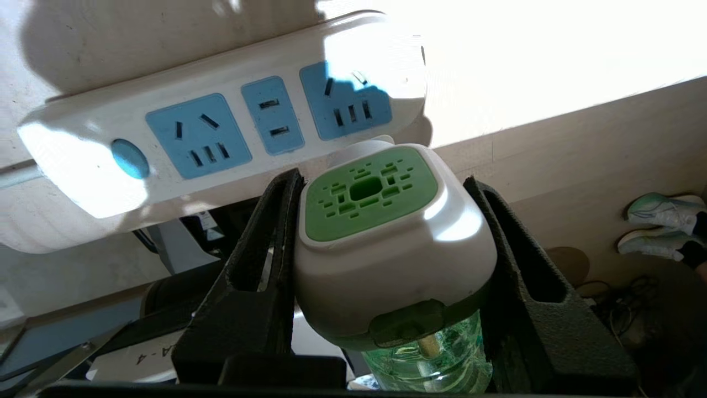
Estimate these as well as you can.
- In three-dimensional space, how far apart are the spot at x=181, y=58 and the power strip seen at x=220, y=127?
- The estimated distance from the power strip seen at x=220, y=127 to the spot at x=181, y=58 is 39 mm.
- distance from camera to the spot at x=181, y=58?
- Along the camera's viewing axis, the spot at x=181, y=58 is 164 mm out.
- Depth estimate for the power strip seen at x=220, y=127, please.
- The distance between the lens and the power strip seen at x=220, y=127 is 160 mm.
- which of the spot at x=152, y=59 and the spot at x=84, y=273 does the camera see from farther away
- Depth comparison of the spot at x=152, y=59 and the spot at x=84, y=273: the farther is the spot at x=84, y=273.
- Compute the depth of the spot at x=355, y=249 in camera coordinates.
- From the viewpoint of this photo, the spot at x=355, y=249 is 81 mm away.
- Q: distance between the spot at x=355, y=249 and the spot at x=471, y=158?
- Straight-line distance, the spot at x=355, y=249 to the spot at x=471, y=158: 1092 mm.
